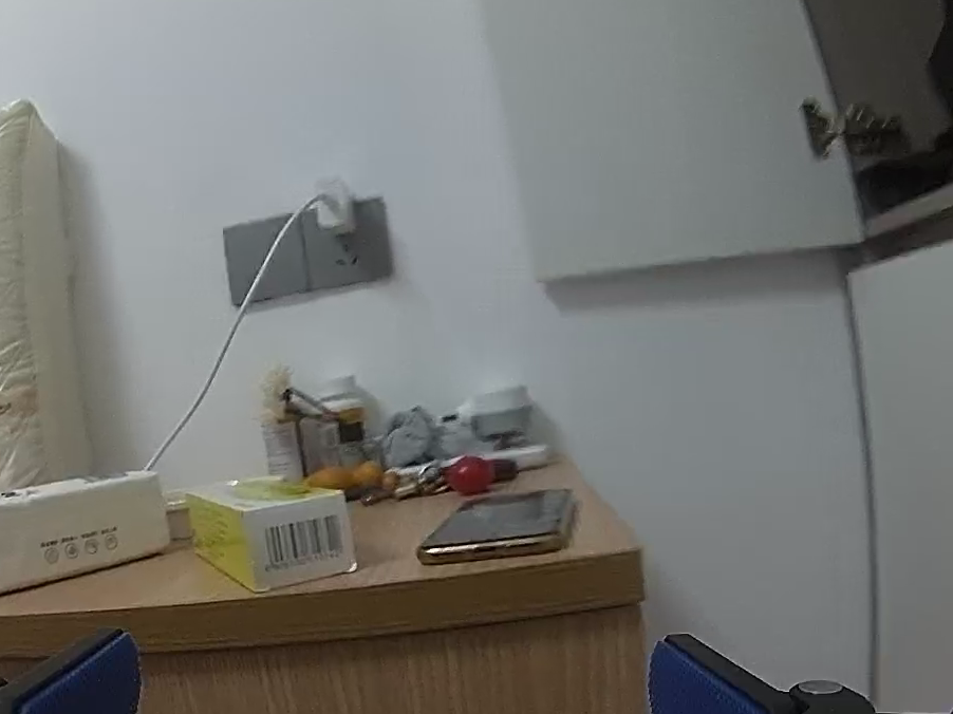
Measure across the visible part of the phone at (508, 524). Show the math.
True span ≈ 7.5 cm
Edge pixels: (429, 533), (575, 517)
Apparent span = √((575 - 429)² + (533 - 517)²) = 147 px
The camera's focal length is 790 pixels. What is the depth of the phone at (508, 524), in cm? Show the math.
Distance from the camera = focal length · true span / apparent span = 790 · 7.5 / 147 = 40.3 cm
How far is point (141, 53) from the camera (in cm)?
80.4
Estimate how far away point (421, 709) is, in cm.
36.2
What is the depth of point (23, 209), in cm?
74.8
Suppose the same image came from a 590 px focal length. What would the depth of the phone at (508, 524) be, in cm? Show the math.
Distance from the camera = focal length · true span / apparent span = 590 · 7.5 / 147 = 30.1 cm
